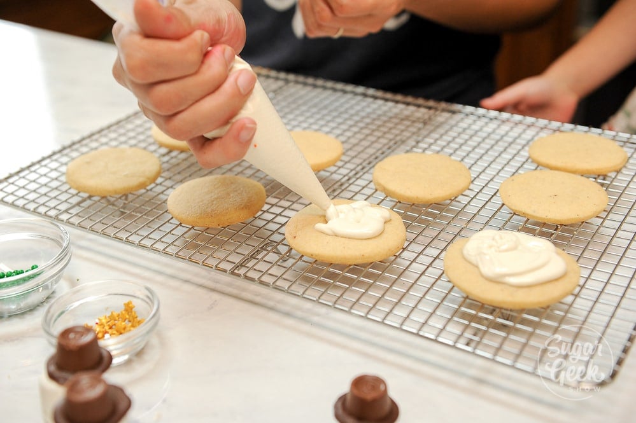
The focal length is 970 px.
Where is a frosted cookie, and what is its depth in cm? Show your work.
Position in the image: (503, 289)
Edges: (445, 273), (573, 289)
Apparent size = √((573 - 445)² + (289 - 273)²) = 129 px
True size ≈ 7.2 cm
Distance from the camera = focal length × true size / apparent size = 970 × 7.2 / 129 = 54.1 cm
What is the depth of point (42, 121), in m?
0.834
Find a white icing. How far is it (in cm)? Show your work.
Position in the image: (514, 257)
Edges: (463, 247), (565, 268)
Apparent size = √((565 - 463)² + (268 - 247)²) = 104 px
True size ≈ 5.9 cm
Distance from the camera = focal length × true size / apparent size = 970 × 5.9 / 104 = 55.0 cm
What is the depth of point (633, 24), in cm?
82.8
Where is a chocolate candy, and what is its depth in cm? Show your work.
Position in the image: (77, 354)
Edges: (46, 367), (98, 345)
Apparent size = √((98 - 46)² + (367 - 345)²) = 56 px
True size ≈ 2.8 cm
Distance from the camera = focal length × true size / apparent size = 970 × 2.8 / 56 = 48.5 cm
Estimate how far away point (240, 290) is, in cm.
58.6
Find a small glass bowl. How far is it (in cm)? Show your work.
Position in the image: (103, 305)
Edges: (46, 310), (158, 317)
Apparent size = √((158 - 46)² + (317 - 310)²) = 112 px
True size ≈ 6.3 cm
Distance from the camera = focal length × true size / apparent size = 970 × 6.3 / 112 = 54.6 cm
